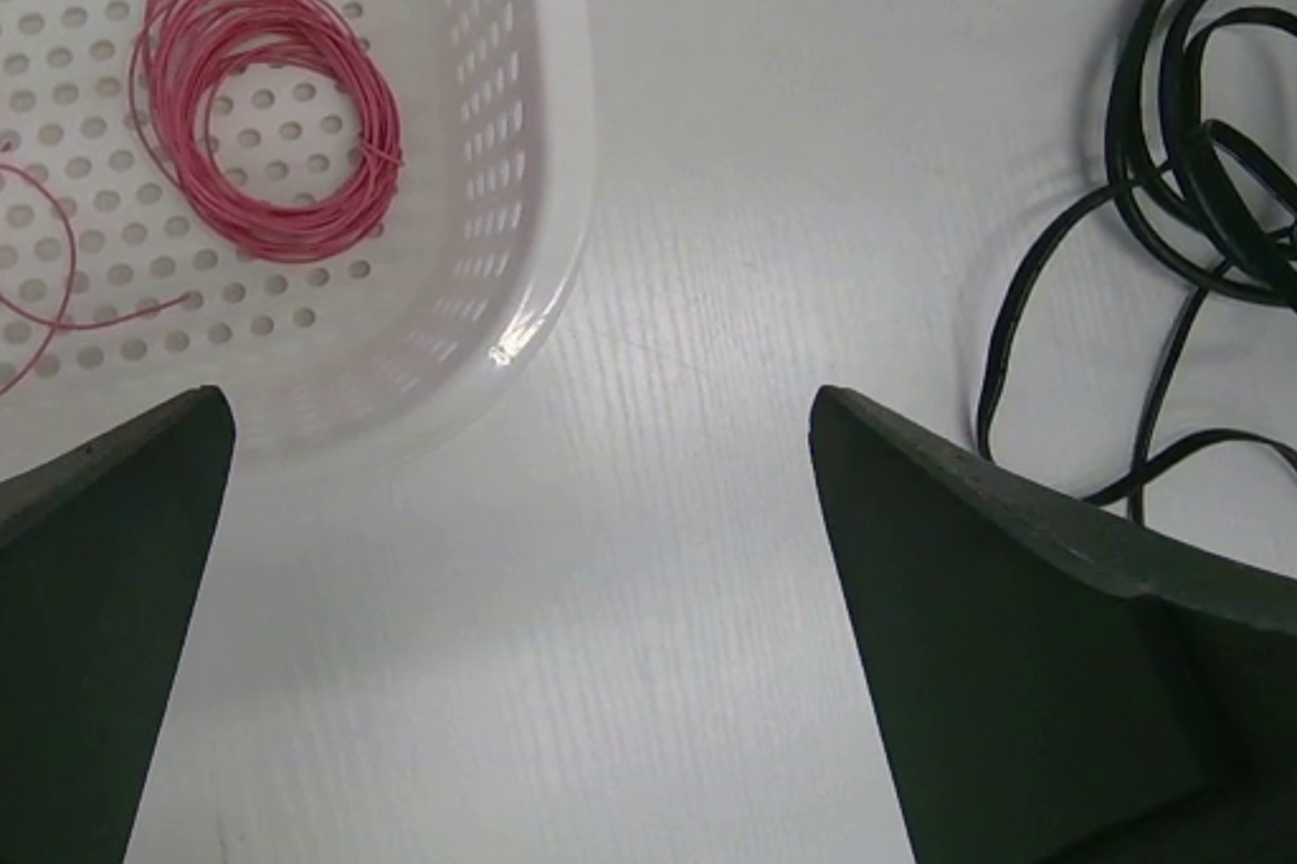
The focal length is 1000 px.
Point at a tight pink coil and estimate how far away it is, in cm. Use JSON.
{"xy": [221, 13], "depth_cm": 27.8}
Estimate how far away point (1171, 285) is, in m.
0.32
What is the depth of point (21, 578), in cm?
9.0
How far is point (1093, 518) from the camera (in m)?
0.09
